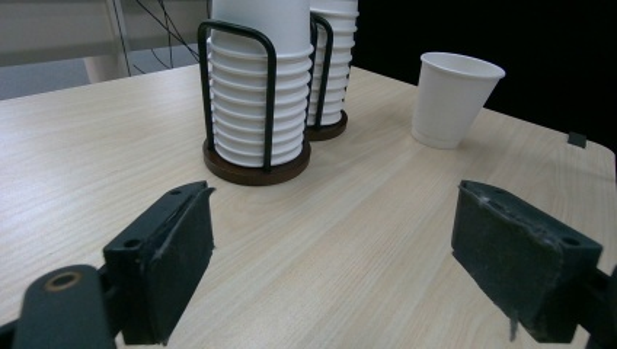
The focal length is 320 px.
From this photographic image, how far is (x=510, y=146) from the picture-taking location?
401mm

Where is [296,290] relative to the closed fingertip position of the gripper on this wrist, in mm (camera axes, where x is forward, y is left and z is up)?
(87, 17, -66)

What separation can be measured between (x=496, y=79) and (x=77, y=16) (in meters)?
1.687

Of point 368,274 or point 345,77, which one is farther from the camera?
point 345,77

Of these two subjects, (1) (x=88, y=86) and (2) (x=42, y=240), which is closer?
(2) (x=42, y=240)

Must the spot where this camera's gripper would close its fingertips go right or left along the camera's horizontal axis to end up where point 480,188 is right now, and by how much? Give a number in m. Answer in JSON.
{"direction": "right", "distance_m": 0.038}

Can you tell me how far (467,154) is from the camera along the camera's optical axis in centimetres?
37.2

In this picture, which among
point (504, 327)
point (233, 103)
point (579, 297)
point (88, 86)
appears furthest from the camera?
point (88, 86)

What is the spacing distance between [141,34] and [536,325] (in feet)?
6.031

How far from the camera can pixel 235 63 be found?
0.774ft

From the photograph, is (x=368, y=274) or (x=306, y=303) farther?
(x=368, y=274)

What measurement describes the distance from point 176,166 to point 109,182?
0.056m

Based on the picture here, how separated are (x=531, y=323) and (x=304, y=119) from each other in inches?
10.27

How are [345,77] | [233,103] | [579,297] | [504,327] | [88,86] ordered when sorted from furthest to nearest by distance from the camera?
[88,86] > [345,77] > [233,103] > [504,327] > [579,297]

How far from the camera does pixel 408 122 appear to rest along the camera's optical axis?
1.412 ft

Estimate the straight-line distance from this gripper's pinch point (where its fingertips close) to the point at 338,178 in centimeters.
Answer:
19.5

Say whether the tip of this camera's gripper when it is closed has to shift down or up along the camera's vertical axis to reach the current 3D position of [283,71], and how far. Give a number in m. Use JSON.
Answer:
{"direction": "up", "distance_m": 0.086}

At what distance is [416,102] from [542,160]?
0.551 ft

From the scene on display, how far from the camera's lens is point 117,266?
63 mm

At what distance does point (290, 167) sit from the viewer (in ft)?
0.956

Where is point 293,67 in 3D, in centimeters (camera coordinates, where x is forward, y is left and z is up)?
(24.7, 1.2, 8.4)

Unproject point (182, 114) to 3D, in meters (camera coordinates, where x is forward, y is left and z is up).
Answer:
(0.385, 0.154, 0.074)

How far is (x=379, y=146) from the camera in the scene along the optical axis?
36.8cm

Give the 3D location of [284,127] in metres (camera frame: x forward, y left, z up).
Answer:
(0.270, 0.020, 0.041)

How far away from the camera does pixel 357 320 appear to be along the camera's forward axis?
188 mm

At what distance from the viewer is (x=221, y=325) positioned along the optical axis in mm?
177

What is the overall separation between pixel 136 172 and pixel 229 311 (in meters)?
0.168
